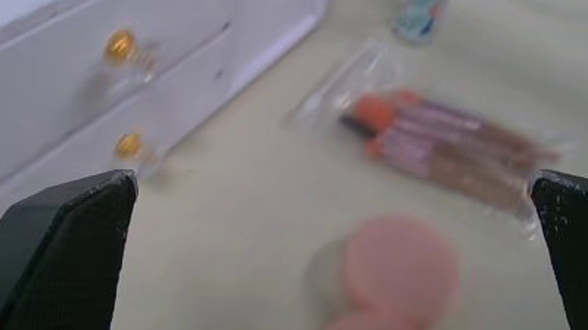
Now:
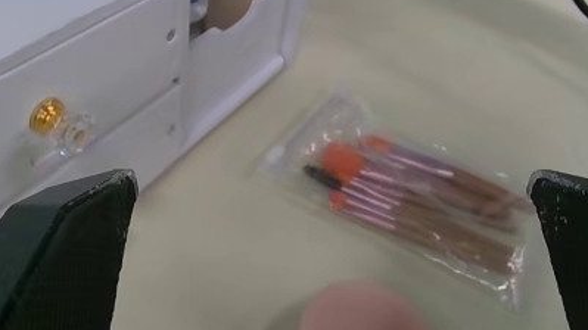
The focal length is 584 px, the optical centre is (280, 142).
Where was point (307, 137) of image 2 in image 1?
[342, 89]
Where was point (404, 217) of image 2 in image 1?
[436, 165]
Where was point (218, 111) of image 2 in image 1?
[258, 62]
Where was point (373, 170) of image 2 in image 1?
[405, 121]
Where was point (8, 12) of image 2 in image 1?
out of view
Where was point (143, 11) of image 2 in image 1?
out of view
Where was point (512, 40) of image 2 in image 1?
[533, 7]
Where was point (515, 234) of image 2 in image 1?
hidden
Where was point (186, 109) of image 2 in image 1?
[231, 57]
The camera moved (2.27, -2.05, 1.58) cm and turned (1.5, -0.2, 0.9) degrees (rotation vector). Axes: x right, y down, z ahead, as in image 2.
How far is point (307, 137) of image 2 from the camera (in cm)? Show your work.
Match in image 1: (342, 89)
Lens distortion: small
Without the rotation = (342, 89) rotated by (-1.5, 0.2, -0.9) degrees = (343, 103)
Disparity in x = 343 - 307 = 36 px
Pixels from centre = 343 - 280 = 63 px
Depth = (focal length * move right - pixels from centre * move ahead) / disparity = (584 * 2.27 - 63 * 1.58) / 36 = (1325.68 - 99.54) / 36 = 1226.14 / 36 = 34.1 cm
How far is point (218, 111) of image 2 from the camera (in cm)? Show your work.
Match in image 1: (258, 62)
Lens distortion: small
Without the rotation = (258, 62) rotated by (-1.5, 0.2, -0.9) degrees = (259, 78)
Disparity in x = 259 - 218 = 41 px
Pixels from centre = 259 - 280 = -21 px
Depth = (focal length * move right - pixels from centre * move ahead) / disparity = (584 * 2.27 - (-21) * 1.58) / 41 = (1325.68 - (-33.18)) / 41 = 1358.86 / 41 = 33.1 cm
